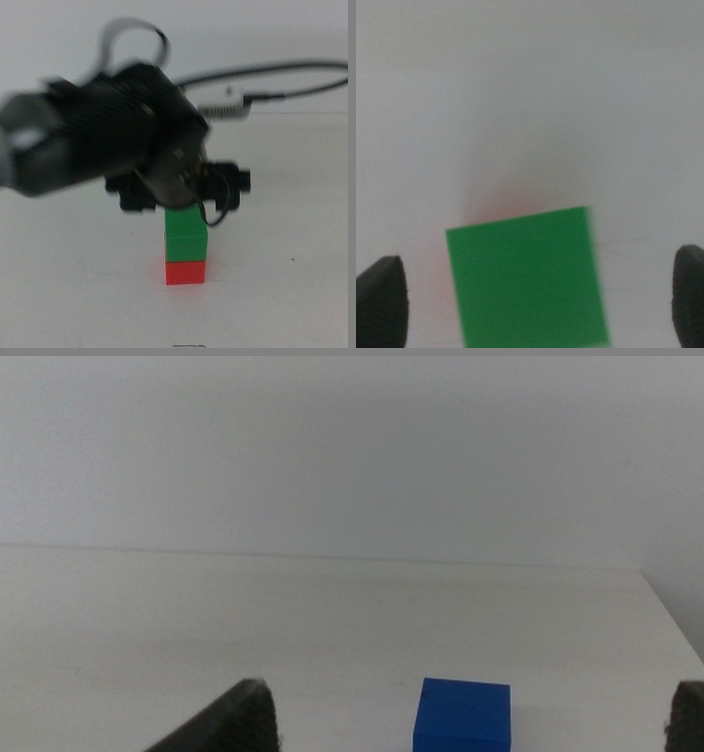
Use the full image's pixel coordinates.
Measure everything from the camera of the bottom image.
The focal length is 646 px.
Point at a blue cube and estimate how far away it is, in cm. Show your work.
Pixel: (463, 739)
Endpoints: (414, 741), (509, 749)
Size in pixels = sqrt((509 - 414)^2 + (749 - 741)^2) = 95 px
True size: about 4.8 cm
Depth = focal length * true size / size in pixels = 646 * 4.8 / 95 = 32.6 cm
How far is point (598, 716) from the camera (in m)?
0.436
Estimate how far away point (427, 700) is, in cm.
35.0
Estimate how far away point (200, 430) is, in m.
0.618
